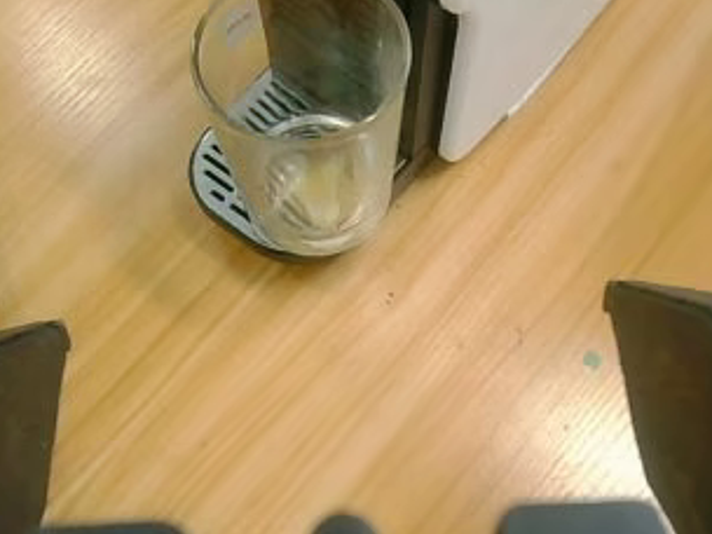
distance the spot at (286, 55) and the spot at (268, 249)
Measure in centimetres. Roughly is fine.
8cm
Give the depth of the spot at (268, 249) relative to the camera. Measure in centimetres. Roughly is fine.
31cm
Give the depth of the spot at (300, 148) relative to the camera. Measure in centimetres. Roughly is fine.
24cm
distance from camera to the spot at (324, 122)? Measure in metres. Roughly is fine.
0.33m
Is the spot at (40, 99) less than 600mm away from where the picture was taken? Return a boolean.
true
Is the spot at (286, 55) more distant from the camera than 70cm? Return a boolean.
false
